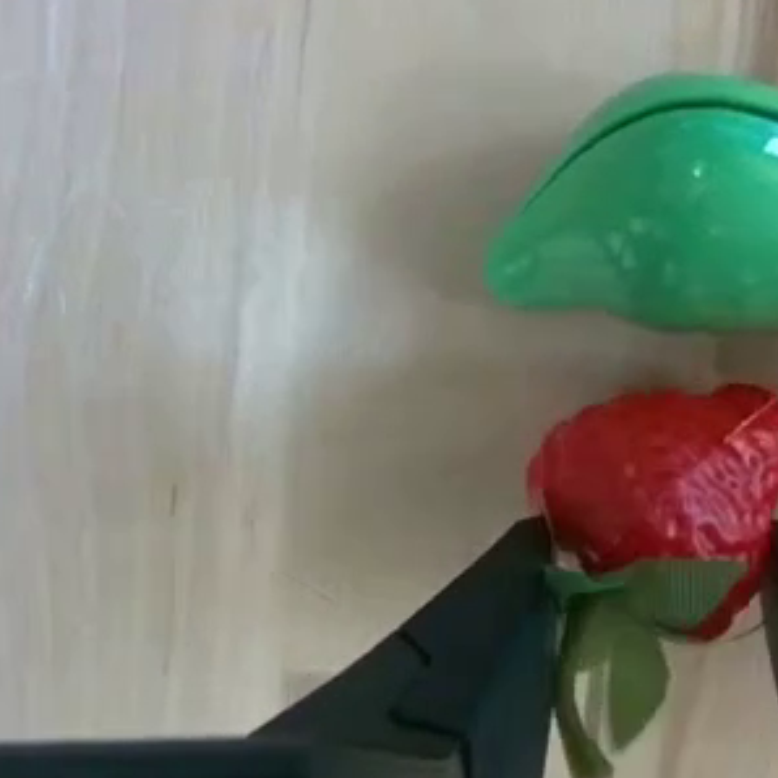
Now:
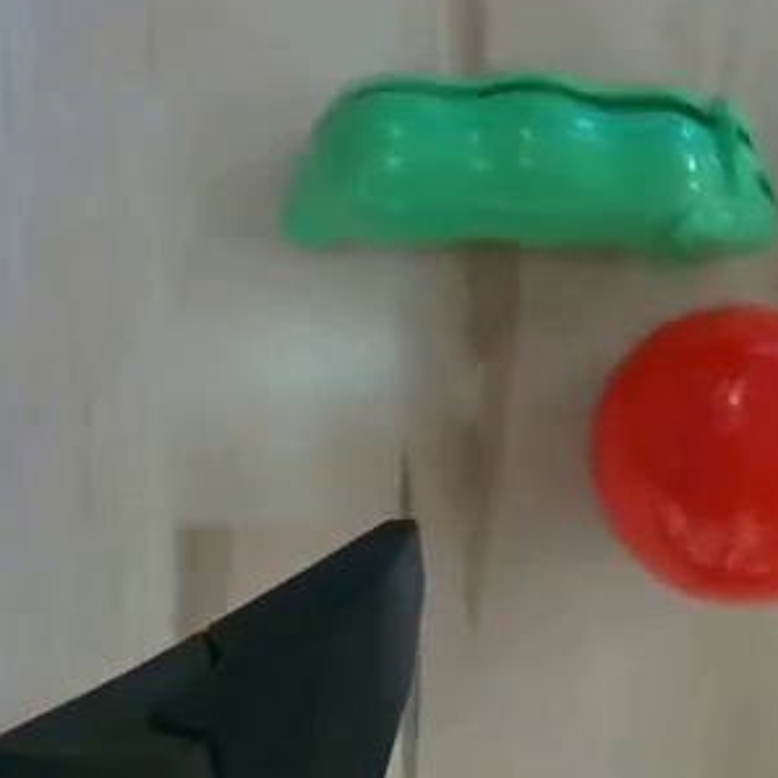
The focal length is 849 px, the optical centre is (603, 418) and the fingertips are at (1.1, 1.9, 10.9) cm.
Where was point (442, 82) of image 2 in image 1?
[769, 98]
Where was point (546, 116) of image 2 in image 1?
out of view
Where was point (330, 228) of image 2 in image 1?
[569, 292]
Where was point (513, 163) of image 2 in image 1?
out of view
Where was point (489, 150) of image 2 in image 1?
out of view
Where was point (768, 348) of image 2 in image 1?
out of view
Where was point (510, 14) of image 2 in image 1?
out of view
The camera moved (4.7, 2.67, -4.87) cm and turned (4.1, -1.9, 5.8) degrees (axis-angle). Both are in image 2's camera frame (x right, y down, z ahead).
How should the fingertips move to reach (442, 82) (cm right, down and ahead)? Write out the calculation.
In image 1: (769, 98)
Lens distortion: small
Corrected for the turn = (769, 98) rotated by (-4.1, 1.9, -5.8) degrees = (764, 148)
Parallax in x = 764 - 442 = 322 px
Pixels from centre = 764 - 603 = 161 px
Depth = (focal length · move right - pixels from centre · move ahead) / parallax = (849 · 4.7 - 161 · (-4.87)) / 322 = (3990.3 - (-784.07)) / 322 = 4774.37 / 322 = 14.8 cm
Right of the camera = (x - centre x) · depth / focal length = (442 - 603) · 14.8 / 849 = -2.8 cm
Down from the camera = (y - centre y) · depth / focal length = (82 - 418) · 14.8 / 849 = -5.9 cm
Offset = (right, down, depth) - fingertips = (-2.8, -5.9, 14.8) - (1.1, 1.9, 10.9) = (-3.9, -7.8, 3.9) cm
Between the fingers? no
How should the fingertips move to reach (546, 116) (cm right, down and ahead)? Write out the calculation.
In image 1: out of view, so can't triangulate
Depth ≈ 14.4 cm
Right of the camera = (x - centre x) · depth / focal length = (546 - 603) · 14.4 / 849 = -1.0 cm
Down from the camera = (y - centre y) · depth / focal length = (116 - 418) · 14.4 / 849 = -5.1 cm
Offset = (right, down, depth) - fingertips = (-1.0, -5.1, 14.4) - (1.1, 1.9, 10.9) = (-2.1, -7.0, 3.5) cm
Between the fingers? no
